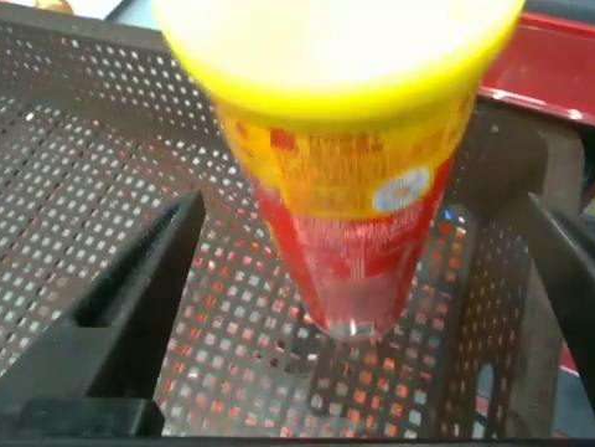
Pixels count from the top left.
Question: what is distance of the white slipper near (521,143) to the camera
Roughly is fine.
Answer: No white slipper in view, so I can't say.

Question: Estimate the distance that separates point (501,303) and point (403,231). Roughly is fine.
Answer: The 3D distance between point (501,303) and point (403,231) comes to 5 inches.

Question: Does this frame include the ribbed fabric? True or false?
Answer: false

